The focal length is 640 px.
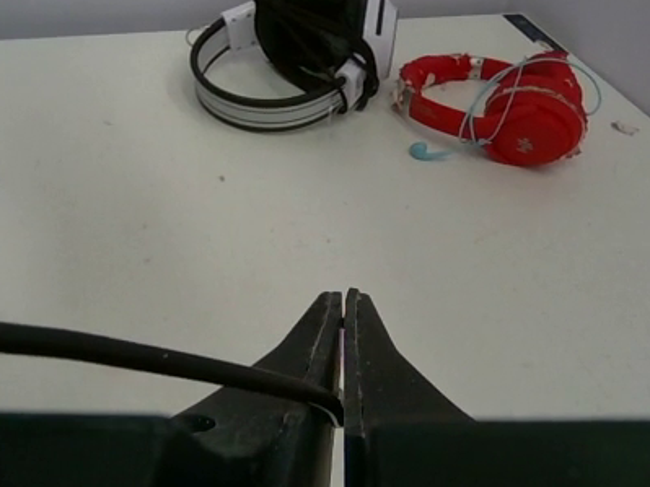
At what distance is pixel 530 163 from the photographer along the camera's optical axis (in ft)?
1.906

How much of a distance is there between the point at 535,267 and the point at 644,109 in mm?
335

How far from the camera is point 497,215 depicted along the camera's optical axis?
1.763 ft

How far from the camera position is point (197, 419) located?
3.04 inches

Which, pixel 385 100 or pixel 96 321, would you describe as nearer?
pixel 96 321

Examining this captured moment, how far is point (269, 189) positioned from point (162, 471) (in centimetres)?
49.7

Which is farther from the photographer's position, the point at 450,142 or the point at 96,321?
the point at 450,142

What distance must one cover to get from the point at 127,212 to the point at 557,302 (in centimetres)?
33.0

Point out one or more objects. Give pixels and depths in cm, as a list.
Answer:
- black-and-white headphones (297, 51): 60.4 cm

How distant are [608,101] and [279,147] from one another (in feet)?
1.313

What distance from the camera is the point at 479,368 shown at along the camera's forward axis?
42.1 centimetres

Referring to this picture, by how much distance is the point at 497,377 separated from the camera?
0.417m

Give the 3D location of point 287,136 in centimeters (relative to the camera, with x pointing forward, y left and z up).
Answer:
(58.0, 3.3, 9.7)

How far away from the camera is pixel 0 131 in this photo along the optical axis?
0.535 metres

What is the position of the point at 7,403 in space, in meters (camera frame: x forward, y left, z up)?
(0.367, 0.177, -0.089)

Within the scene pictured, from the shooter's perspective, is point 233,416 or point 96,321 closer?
point 233,416

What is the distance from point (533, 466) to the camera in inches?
1.25

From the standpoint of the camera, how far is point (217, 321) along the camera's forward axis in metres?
0.424
